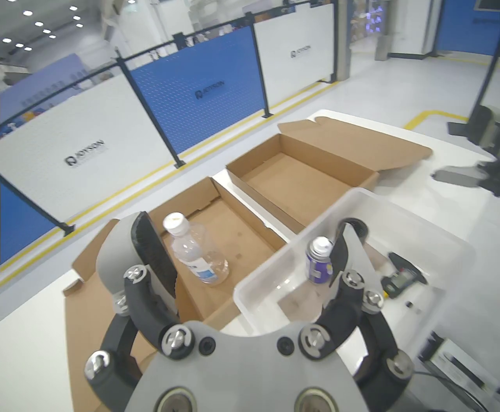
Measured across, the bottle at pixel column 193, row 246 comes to six centimetres.
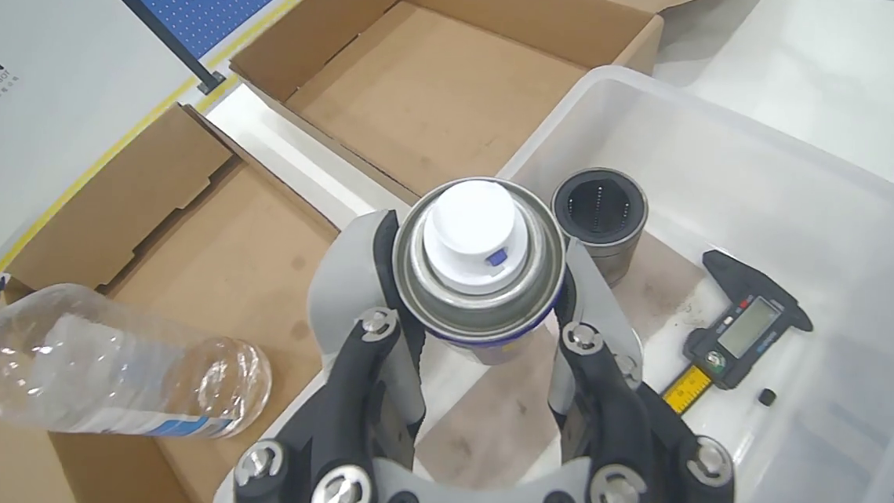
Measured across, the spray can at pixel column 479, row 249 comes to five centimetres.
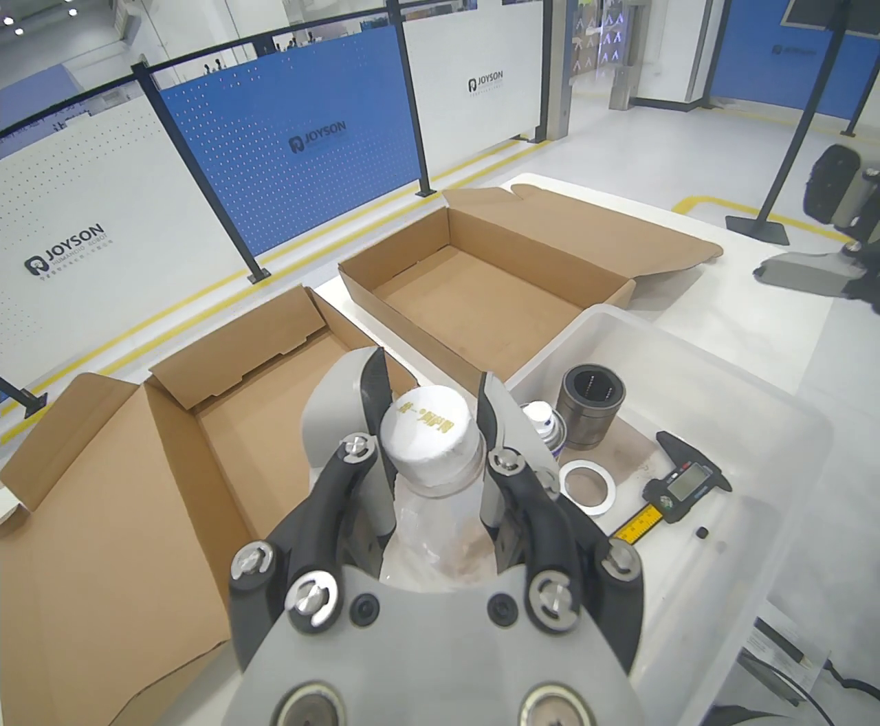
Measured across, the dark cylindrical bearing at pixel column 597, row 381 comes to five centimetres.
